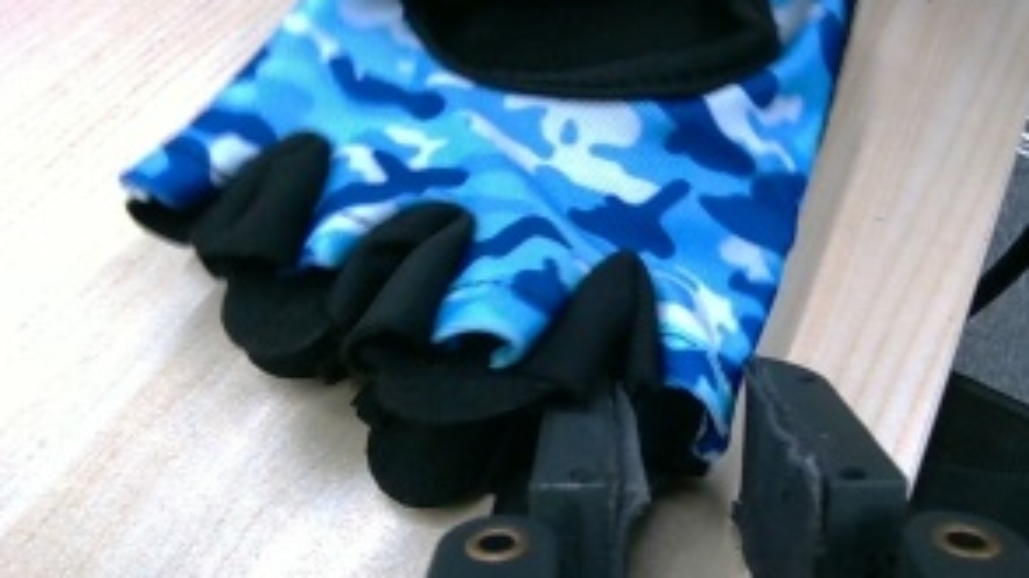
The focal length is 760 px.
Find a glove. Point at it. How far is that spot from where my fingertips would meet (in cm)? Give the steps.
Where the fingertips would meet: pixel (692, 411), depth ~ 11.2 cm
Glove: pixel (481, 183), depth ~ 10.1 cm
Forward = object depth - fingertip depth = 10.1 - 11.2 = -1.1 cm
Right of the fingertips ~ -2.9 cm
Down from the fingertips ~ -3.1 cm
Straight-line distance = sqrt(forward**2 + right**2 + down**2) = sqrt((-1.1)**2 + (-2.9)**2 + (-3.1)**2) = 4.4 cm
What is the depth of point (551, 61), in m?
0.113
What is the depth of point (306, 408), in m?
0.113
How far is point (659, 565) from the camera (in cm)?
10.8
